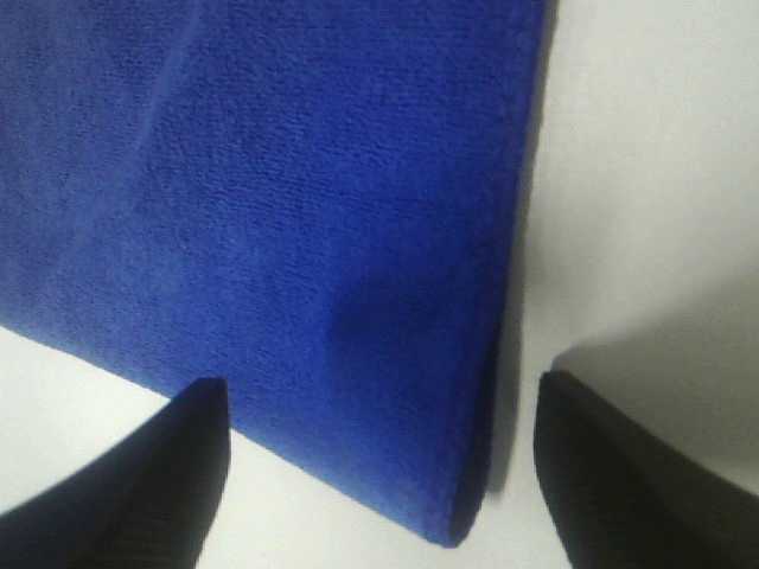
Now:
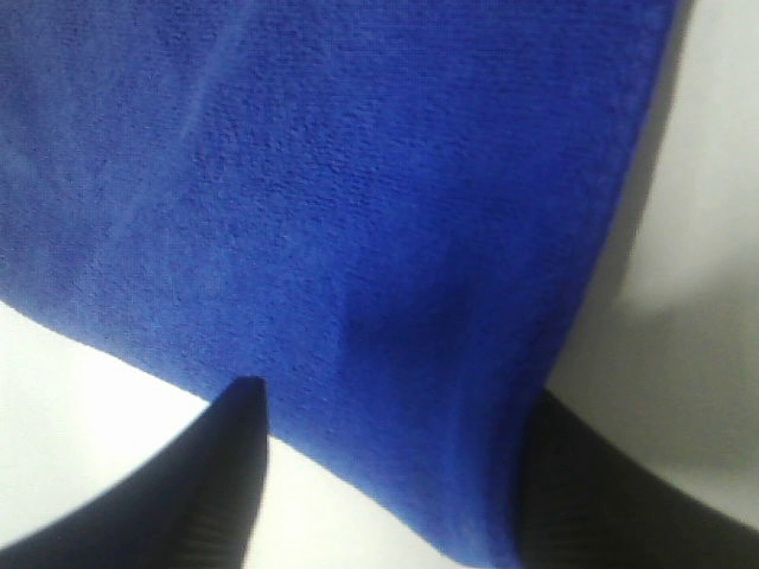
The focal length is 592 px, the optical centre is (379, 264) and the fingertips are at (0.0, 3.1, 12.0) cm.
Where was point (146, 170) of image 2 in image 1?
[104, 181]
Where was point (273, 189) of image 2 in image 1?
[217, 196]
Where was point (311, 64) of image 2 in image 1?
[245, 84]
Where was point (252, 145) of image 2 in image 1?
[196, 156]
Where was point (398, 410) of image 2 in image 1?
[332, 394]
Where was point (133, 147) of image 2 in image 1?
[92, 161]
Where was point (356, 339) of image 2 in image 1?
[296, 332]
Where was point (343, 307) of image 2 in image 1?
[284, 303]
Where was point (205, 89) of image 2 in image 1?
[155, 107]
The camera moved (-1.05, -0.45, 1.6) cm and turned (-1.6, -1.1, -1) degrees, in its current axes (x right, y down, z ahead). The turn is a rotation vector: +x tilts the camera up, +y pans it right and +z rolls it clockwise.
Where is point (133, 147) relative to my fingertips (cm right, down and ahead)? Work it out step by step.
Same point in image 1: (92, 161)
Lens distortion: too large to triangulate
Depth ~ 16.0 cm
Right of the camera = (x - centre x) * depth / focal length = (133 - 379) * 16.0 / 592 = -6.6 cm
Down from the camera = (y - centre y) * depth / focal length = (147 - 264) * 16.0 / 592 = -3.2 cm
Offset = (right, down, depth) - fingertips = (-6.6, -3.2, 16.0) - (0.0, 3.1, 12.0) = (-6.6, -6.3, 4.0) cm
Between the fingers? no
